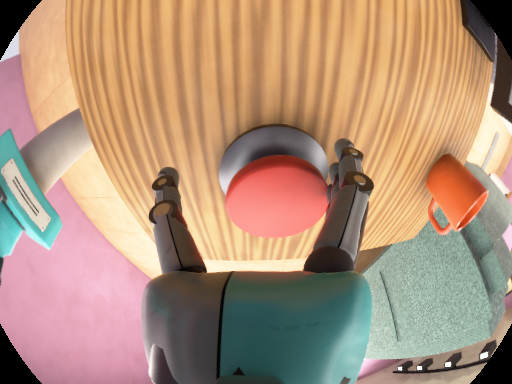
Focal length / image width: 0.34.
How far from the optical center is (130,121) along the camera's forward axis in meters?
0.13

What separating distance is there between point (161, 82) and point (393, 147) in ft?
0.80

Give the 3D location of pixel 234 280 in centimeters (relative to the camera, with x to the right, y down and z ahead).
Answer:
(-0.5, 2.1, 3.7)

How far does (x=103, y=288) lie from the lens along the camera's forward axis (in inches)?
62.23

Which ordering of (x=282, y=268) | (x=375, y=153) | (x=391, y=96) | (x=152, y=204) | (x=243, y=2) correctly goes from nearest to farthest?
(x=243, y=2)
(x=391, y=96)
(x=375, y=153)
(x=152, y=204)
(x=282, y=268)

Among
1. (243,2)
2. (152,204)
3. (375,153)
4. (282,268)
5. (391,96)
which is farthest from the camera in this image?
(282,268)

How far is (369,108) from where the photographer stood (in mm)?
125

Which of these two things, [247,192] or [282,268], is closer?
[247,192]

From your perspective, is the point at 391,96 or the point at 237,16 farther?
the point at 391,96

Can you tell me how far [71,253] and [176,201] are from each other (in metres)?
2.62

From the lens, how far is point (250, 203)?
0.14 meters

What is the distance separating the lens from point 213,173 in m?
0.18

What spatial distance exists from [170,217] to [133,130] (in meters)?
0.13

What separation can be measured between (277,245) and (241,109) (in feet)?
0.71

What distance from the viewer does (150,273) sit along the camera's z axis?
8.804 feet

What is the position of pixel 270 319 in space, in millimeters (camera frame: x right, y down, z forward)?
(3, 24, 27)

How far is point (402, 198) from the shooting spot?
20.5 centimetres

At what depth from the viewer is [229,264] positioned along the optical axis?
83.55 inches

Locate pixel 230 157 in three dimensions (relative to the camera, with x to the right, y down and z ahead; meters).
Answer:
(-0.023, -0.031, 0.153)

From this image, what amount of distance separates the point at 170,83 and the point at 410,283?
139.2 centimetres

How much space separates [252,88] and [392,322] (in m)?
1.58

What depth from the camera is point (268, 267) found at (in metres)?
2.19

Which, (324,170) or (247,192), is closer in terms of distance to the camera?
(247,192)
